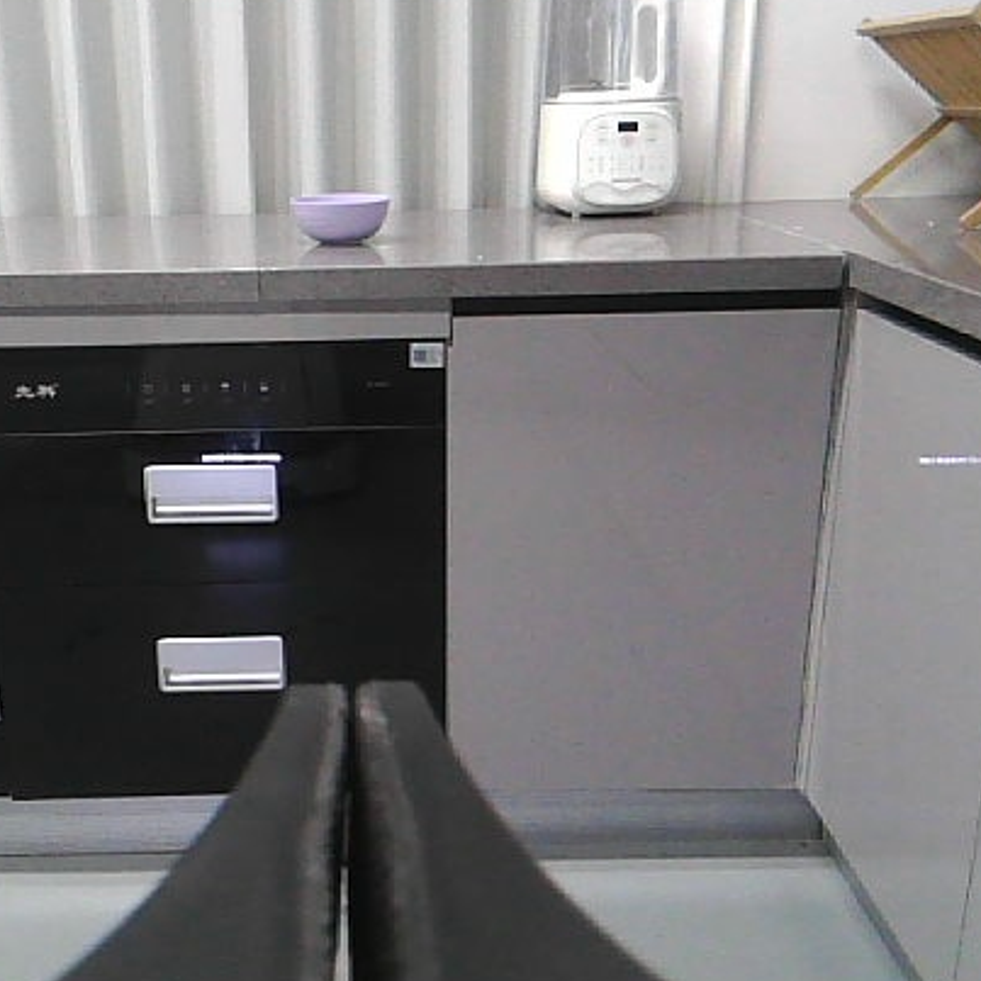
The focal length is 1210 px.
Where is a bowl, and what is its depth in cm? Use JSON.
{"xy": [339, 212], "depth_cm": 154.7}
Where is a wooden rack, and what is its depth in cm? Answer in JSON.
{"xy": [977, 76], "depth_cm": 166.6}
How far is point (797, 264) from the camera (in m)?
1.404
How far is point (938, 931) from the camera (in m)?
1.230
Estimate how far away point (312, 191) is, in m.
2.003
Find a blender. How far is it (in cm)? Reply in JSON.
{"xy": [617, 91], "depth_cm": 180.1}
